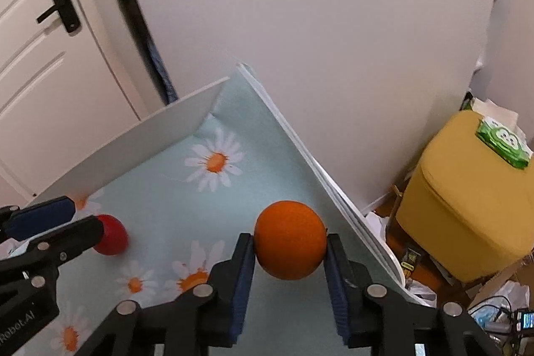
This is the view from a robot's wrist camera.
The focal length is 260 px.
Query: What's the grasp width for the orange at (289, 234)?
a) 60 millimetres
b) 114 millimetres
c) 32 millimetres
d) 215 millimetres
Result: c) 32 millimetres
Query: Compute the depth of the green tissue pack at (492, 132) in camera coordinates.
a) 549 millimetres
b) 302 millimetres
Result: a) 549 millimetres
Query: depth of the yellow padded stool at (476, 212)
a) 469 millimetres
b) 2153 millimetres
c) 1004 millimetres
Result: a) 469 millimetres
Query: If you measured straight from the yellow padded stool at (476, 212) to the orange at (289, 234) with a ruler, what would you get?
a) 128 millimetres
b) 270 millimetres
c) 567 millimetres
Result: c) 567 millimetres
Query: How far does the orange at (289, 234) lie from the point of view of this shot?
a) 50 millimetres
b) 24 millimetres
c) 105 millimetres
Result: c) 105 millimetres
